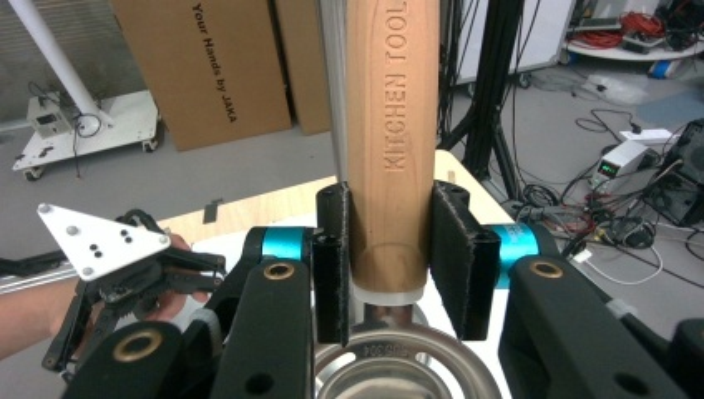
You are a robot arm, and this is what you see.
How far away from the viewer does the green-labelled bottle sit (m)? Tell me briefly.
I can't find the green-labelled bottle in this picture.
Along the viewing direction, how far away is the ladle (m)? Tell me briefly.
0.093 m or so.
